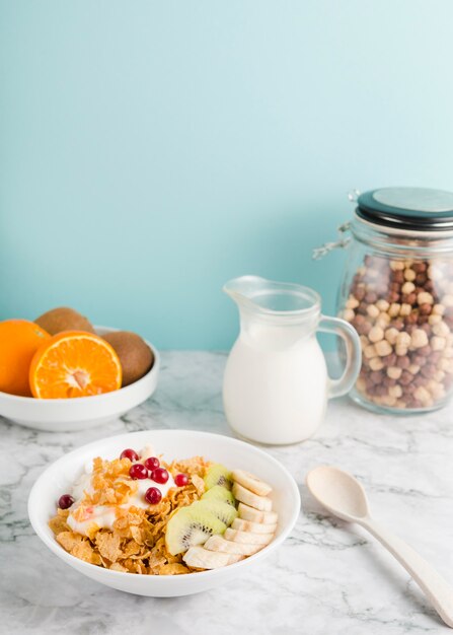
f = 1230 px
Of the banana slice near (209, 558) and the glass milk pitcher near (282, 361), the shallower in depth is the banana slice.
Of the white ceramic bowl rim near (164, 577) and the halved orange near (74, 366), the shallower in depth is the white ceramic bowl rim.
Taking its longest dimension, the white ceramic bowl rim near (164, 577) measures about 16.9 centimetres.
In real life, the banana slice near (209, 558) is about 3.7 centimetres long.
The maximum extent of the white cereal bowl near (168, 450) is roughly 18.9 centimetres.
